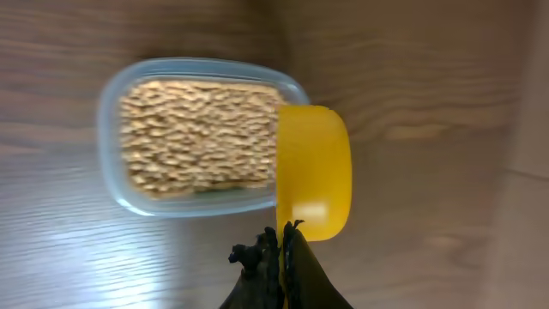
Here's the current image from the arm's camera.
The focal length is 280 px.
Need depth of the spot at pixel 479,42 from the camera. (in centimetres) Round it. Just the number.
40
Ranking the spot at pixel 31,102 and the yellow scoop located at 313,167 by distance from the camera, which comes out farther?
spot at pixel 31,102
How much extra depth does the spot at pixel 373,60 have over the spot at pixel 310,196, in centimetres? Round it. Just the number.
23
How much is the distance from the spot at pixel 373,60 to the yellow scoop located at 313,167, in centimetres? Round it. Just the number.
28
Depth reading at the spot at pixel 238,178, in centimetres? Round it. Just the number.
25
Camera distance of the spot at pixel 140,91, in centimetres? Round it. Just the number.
21
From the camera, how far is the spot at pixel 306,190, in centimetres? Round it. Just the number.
11
